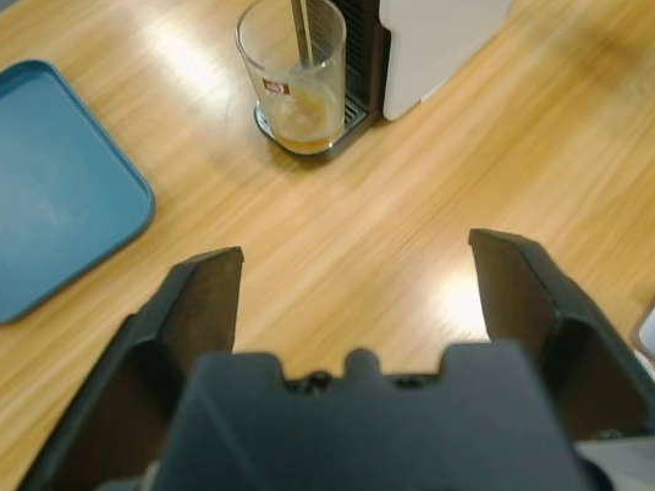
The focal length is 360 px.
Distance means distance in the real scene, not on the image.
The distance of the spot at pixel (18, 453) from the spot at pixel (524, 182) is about eighteen inches.
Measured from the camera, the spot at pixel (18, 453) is ten inches away.
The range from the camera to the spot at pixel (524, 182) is thirteen inches.
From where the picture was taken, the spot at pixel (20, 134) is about fourteen inches away.
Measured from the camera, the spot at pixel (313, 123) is eleven inches away.
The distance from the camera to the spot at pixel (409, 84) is thirteen inches.
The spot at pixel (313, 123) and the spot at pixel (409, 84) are four inches apart.
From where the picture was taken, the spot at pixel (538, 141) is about thirteen inches away.
